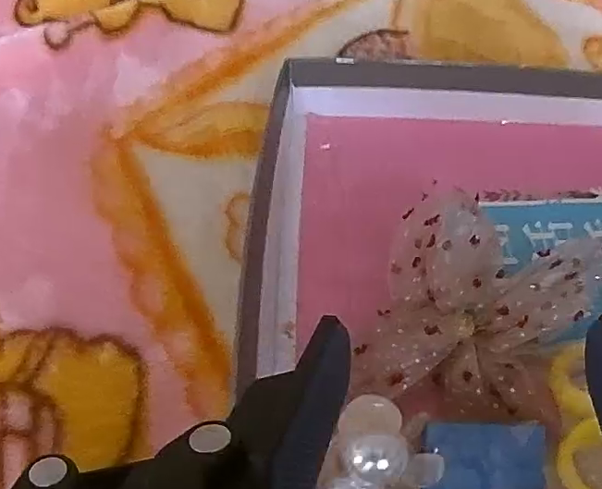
Query: I'd like the distance from the camera to the surface at x=171, y=487. (in centimeters) A rough figure will do.
Result: 7 centimeters
Query: What's the z-distance of the surface at x=204, y=104 from the camera, in centimeters? A rough figure will do.
Result: 32 centimeters
Query: Let me know the depth of the surface at x=184, y=38. (in centimeters) A rough figure will do.
Result: 37 centimeters
Query: Can you tell how far the surface at x=181, y=132 is from the camera, in centimeters? A rough figure will do.
Result: 31 centimeters
Query: what's the real distance the surface at x=541, y=263 to the surface at x=171, y=487
(in centimeters) A rough figure will do.
Result: 18 centimeters
Query: Camera distance of the surface at x=188, y=403, in centimeters? A rough figure will do.
Result: 22 centimeters
